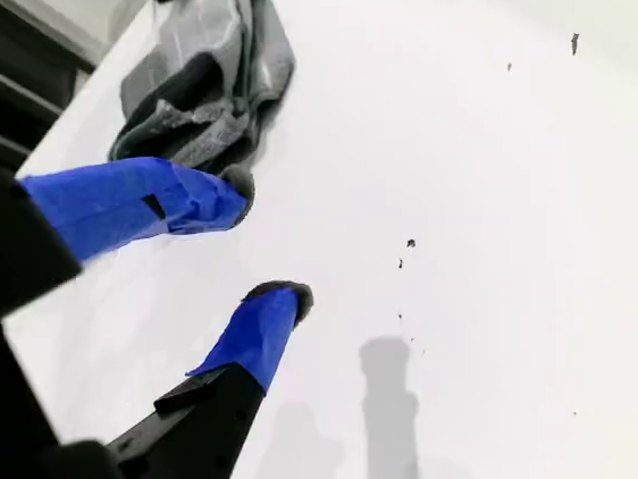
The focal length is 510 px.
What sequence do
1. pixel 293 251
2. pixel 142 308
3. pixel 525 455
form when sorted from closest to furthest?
pixel 525 455, pixel 293 251, pixel 142 308

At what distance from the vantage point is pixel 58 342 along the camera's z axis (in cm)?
41.7

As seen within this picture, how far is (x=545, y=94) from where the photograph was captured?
182mm

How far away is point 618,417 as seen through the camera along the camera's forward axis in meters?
0.129

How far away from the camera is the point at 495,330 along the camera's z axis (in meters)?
0.162

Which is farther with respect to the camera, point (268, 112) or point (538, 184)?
point (268, 112)

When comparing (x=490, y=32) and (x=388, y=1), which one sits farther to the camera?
(x=388, y=1)

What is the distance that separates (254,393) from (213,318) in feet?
0.584

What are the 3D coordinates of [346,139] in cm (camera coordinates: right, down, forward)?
(1.4, -5.1, 26.1)

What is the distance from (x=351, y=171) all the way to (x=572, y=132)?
0.103 meters

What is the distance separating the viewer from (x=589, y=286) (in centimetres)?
14.7

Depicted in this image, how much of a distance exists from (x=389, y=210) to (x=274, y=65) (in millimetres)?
165

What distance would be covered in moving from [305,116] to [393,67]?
2.41 inches

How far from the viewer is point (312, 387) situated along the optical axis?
20.7 centimetres

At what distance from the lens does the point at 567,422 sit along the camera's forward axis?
0.137 metres

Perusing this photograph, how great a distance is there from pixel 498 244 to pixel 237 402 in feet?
0.370

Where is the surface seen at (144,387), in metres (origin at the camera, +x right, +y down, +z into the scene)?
(-0.098, 0.084, 0.293)

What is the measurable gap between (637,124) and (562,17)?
56mm

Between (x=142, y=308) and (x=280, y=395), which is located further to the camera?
(x=142, y=308)

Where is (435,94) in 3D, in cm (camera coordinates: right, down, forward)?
(5.1, -6.4, 22.4)

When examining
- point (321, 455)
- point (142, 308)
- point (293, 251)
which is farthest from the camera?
point (142, 308)

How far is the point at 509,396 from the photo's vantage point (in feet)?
0.493

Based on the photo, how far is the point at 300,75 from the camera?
0.323 m
